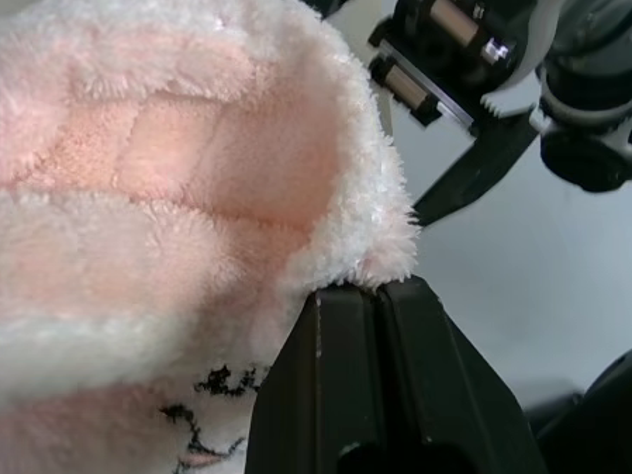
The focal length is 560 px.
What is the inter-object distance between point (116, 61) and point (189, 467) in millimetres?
72

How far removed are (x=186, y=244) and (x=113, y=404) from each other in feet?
0.090

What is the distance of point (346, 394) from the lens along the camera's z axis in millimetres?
63

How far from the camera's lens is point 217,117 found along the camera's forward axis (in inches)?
3.86

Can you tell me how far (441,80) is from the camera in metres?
0.209

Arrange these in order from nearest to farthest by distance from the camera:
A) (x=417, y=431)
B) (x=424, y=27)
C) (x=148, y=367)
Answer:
(x=417, y=431), (x=148, y=367), (x=424, y=27)

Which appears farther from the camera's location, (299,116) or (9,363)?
(299,116)

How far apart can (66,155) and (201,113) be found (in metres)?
0.024

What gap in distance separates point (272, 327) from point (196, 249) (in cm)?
1.8

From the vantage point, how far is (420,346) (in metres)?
0.071

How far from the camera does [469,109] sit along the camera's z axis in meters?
0.207

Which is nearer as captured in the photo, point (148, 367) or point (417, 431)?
point (417, 431)

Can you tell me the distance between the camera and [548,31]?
20.1 centimetres

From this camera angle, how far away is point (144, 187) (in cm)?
9.7

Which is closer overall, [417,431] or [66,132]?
[417,431]

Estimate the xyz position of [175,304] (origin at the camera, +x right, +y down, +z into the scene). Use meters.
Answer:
(-0.022, 0.010, 0.085)

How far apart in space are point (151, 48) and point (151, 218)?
28 mm

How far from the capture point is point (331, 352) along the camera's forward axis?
0.068m

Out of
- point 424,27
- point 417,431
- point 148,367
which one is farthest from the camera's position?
point 424,27

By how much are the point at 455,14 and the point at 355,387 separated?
0.530ft

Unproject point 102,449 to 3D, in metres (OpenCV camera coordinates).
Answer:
(-0.033, 0.033, 0.085)

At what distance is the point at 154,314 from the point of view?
0.270ft

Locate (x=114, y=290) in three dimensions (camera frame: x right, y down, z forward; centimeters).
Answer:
(-2.9, 0.8, 8.0)
